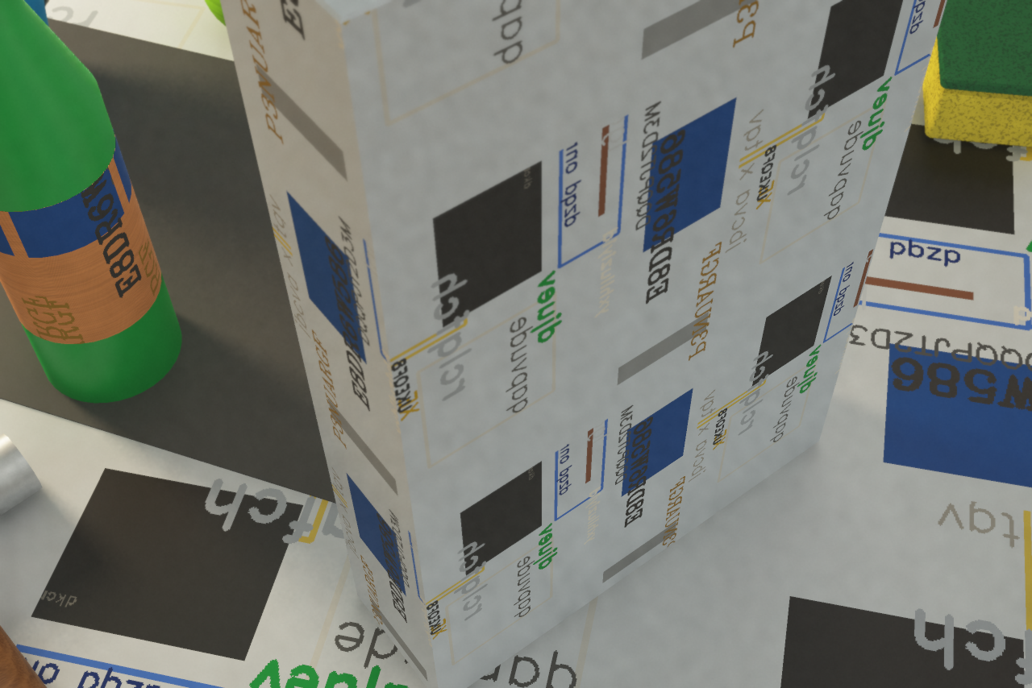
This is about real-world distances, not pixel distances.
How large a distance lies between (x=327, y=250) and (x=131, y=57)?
1.449ft

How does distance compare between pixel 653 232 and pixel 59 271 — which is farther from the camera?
pixel 59 271

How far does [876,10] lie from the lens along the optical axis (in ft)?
1.14

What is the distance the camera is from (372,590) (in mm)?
466

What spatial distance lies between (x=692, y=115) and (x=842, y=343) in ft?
0.61

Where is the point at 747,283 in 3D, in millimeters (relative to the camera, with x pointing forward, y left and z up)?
(403, -72, 19)

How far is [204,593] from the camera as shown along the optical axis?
497 mm

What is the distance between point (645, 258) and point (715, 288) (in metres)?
0.04

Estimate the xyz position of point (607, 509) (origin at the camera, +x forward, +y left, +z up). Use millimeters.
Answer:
(447, -31, -57)

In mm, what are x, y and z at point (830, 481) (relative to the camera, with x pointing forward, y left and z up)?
(524, -126, -55)

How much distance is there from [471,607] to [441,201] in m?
0.19

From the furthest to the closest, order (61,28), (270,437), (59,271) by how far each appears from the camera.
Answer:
(61,28), (270,437), (59,271)

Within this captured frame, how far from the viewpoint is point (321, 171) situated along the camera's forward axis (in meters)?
0.28

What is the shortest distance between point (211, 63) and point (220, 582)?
0.31 metres

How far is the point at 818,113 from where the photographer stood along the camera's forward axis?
0.36 metres

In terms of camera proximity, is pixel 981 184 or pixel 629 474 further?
pixel 981 184

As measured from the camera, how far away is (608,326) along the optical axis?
366 mm

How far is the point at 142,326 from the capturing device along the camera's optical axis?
0.53 meters

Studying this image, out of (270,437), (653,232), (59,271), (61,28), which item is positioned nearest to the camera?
(653,232)

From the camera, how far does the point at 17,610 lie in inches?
19.45

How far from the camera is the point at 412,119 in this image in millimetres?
262

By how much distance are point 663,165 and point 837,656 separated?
231 mm
